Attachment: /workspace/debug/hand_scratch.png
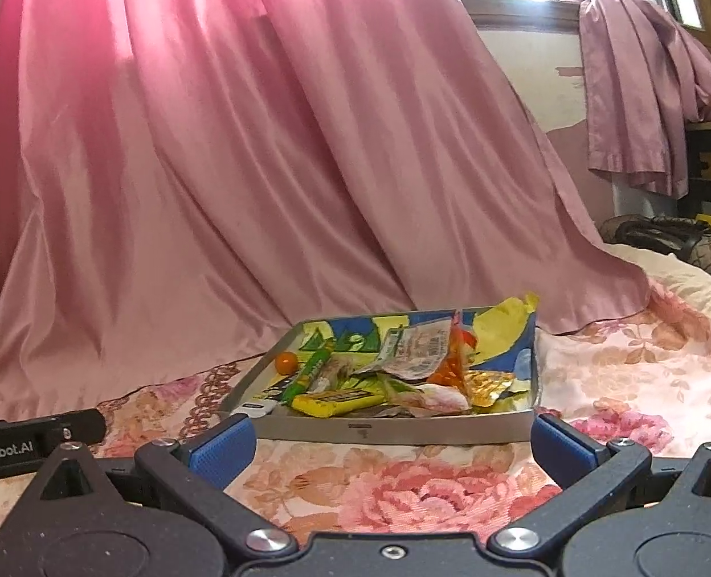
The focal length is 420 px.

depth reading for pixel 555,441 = 10 centimetres
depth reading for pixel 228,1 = 65 centimetres
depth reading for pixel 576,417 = 37 centimetres
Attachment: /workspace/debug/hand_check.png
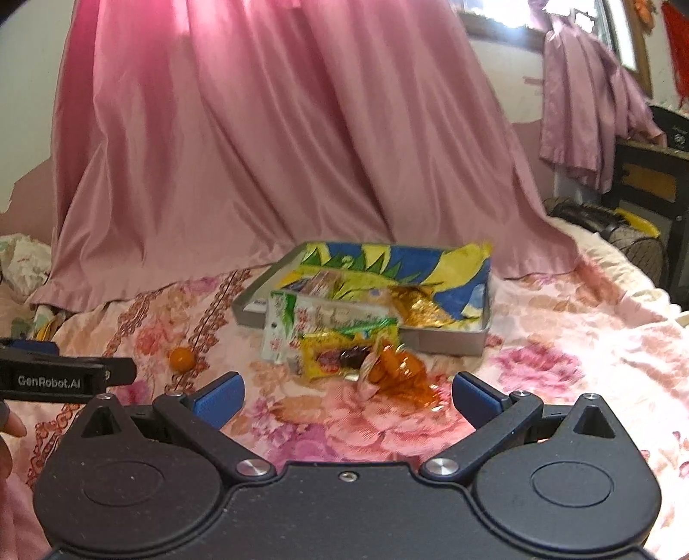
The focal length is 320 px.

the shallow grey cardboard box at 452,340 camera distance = 35 centimetres
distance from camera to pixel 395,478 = 5 centimetres
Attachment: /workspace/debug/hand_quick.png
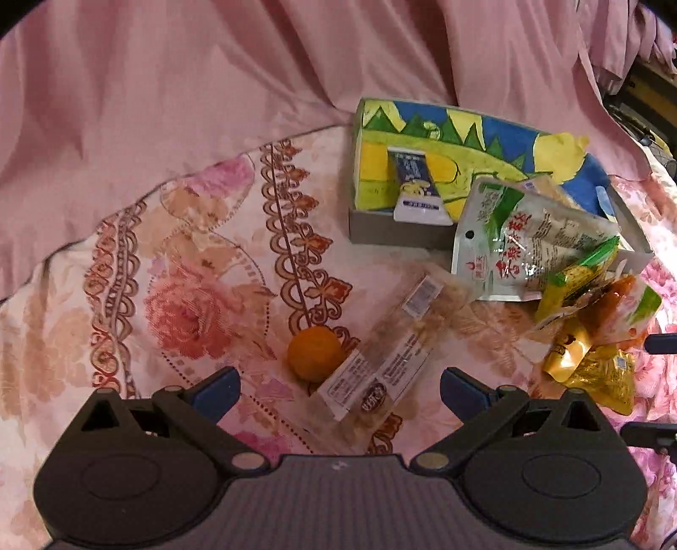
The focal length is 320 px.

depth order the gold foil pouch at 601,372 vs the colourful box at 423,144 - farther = The colourful box
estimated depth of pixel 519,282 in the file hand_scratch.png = 65 centimetres
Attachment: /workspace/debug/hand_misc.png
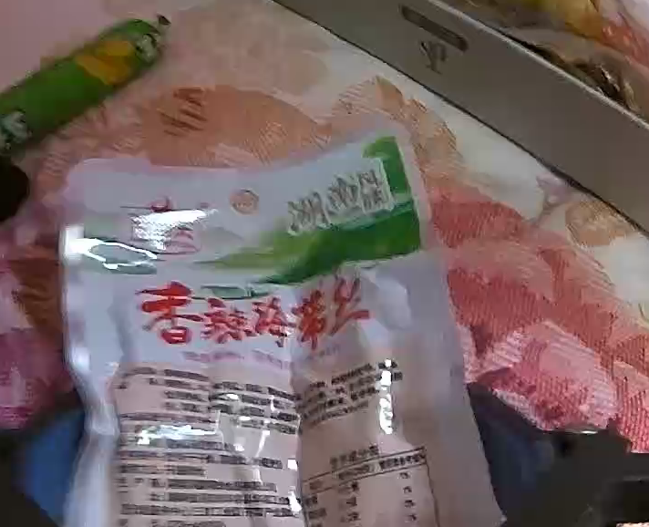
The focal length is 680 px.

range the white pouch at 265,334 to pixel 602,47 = 11 centimetres
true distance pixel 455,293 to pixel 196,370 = 7 centimetres
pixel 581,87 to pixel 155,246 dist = 12 centimetres
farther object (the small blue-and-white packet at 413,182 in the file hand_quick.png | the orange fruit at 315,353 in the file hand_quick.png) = The small blue-and-white packet
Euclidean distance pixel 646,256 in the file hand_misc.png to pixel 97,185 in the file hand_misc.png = 16 centimetres
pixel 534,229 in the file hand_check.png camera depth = 55 centimetres
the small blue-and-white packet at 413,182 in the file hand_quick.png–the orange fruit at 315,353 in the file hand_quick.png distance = 18 centimetres
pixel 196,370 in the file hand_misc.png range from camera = 15 centimetres
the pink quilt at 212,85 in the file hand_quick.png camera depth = 35 centimetres
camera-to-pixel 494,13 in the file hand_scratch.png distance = 72 centimetres
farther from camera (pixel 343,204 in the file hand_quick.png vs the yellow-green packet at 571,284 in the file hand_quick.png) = Pixel 343,204 in the file hand_quick.png
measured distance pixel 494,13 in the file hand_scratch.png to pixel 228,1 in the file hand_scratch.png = 53 centimetres
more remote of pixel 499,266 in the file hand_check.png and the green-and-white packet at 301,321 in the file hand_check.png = Pixel 499,266 in the file hand_check.png
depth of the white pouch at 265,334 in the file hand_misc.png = 16 centimetres
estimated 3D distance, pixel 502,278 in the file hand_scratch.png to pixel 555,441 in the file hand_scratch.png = 59 centimetres
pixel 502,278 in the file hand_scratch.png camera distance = 66 centimetres
